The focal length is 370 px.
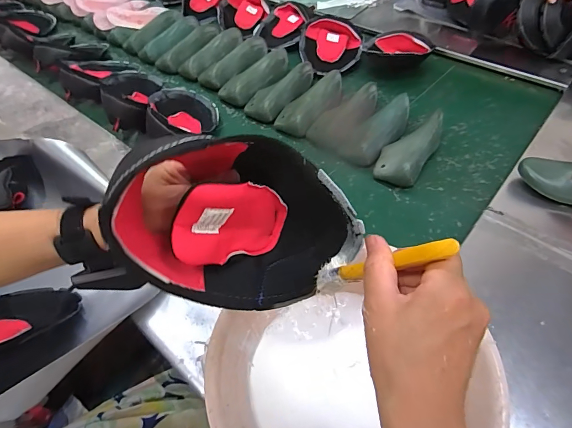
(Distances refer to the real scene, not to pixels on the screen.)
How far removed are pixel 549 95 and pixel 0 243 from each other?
112.0cm

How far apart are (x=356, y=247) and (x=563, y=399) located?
370 mm

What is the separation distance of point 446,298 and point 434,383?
5.0cm

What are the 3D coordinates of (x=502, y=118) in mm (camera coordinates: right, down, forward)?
(514, -227, 869)

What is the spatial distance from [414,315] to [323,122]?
2.324 ft

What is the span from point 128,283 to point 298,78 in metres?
0.728

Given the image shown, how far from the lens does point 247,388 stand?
464 mm

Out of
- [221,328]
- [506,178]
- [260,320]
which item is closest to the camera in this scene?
[221,328]

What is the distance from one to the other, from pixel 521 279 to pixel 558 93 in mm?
593

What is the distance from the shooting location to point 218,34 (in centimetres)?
109.0

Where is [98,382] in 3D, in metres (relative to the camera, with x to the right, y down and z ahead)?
(-0.290, 0.260, 0.566)

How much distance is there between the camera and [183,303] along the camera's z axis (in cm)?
57.7

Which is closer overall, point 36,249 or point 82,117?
point 36,249

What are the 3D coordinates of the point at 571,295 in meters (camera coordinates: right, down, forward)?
(0.433, 0.124, 0.556)

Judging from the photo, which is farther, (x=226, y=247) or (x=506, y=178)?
(x=506, y=178)

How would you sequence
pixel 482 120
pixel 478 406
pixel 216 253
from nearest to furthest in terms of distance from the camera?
pixel 216 253, pixel 478 406, pixel 482 120

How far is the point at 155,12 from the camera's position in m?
1.245

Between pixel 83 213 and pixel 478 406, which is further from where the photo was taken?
pixel 478 406

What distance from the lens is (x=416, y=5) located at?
1206 mm

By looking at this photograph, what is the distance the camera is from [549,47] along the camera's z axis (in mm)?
907

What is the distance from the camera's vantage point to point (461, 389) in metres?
0.222

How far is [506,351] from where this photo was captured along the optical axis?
0.515 meters

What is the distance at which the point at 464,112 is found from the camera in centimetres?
89.8
